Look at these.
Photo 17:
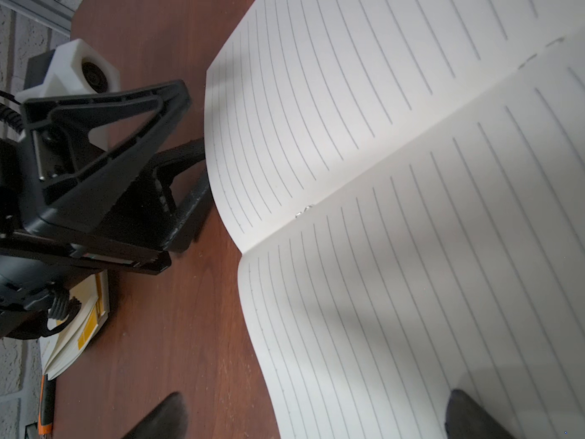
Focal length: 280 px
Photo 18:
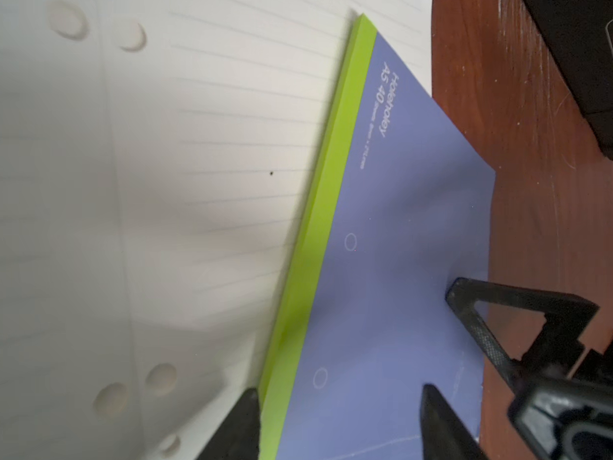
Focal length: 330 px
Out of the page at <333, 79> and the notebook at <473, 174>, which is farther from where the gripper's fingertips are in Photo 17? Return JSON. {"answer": "page"}
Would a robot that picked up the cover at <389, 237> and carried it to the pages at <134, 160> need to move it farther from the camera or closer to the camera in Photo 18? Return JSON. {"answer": "closer"}
